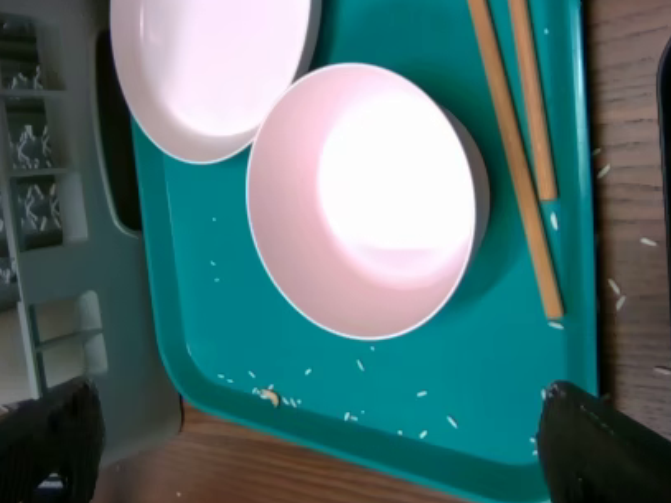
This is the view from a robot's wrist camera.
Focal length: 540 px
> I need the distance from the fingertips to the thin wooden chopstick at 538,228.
16.0 centimetres from the fingertips.
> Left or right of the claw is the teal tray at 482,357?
For the teal tray, it's right.
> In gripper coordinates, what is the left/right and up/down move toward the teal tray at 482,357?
The gripper should go 7.6 centimetres to the right and 9.4 centimetres down.
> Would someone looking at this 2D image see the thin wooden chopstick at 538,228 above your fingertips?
Yes.
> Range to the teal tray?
Approximately 25.0 centimetres.
